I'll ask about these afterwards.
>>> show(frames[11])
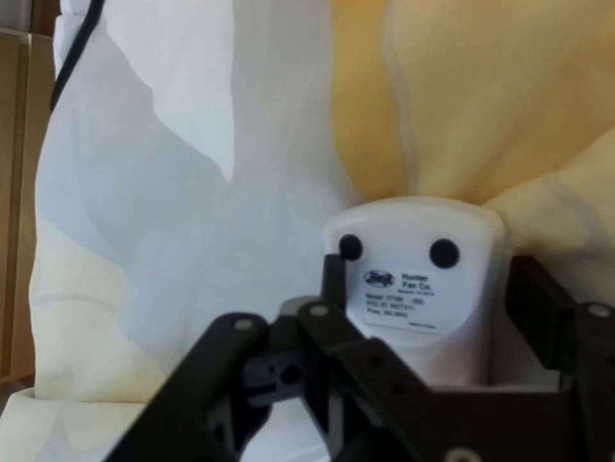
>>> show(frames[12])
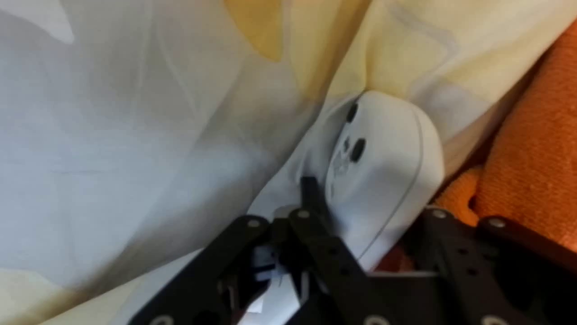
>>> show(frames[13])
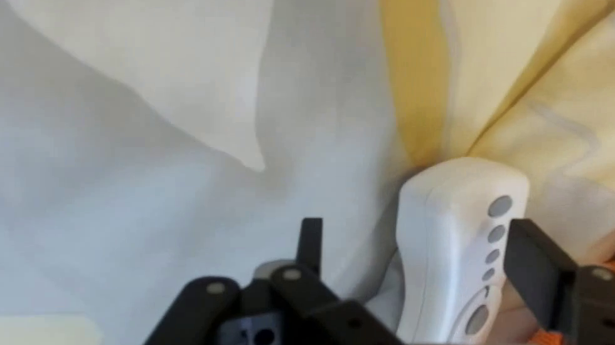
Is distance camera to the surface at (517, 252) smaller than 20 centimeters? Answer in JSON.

{"answer": true}

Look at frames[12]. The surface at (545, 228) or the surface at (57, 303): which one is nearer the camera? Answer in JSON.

{"answer": "surface at (545, 228)"}

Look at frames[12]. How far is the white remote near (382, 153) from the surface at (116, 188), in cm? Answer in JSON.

{"answer_cm": 11.7}

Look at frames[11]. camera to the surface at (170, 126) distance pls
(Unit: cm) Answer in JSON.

{"answer_cm": 21.8}

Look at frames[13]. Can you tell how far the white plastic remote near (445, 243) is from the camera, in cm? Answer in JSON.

{"answer_cm": 15.5}

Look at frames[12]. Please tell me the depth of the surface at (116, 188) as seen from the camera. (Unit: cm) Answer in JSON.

{"answer_cm": 14.9}

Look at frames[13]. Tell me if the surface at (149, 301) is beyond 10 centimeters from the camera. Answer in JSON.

{"answer": true}

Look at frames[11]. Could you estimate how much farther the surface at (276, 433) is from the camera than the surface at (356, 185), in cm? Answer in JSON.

{"answer_cm": 3.6}

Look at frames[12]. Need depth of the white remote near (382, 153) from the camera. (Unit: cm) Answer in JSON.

{"answer_cm": 11.5}

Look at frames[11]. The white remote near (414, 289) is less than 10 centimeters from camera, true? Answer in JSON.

{"answer": false}

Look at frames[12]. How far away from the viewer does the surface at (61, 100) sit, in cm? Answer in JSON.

{"answer_cm": 12.7}

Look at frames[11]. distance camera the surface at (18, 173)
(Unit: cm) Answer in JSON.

{"answer_cm": 107.6}

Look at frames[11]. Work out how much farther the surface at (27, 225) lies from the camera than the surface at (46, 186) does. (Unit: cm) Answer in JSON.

{"answer_cm": 85.9}

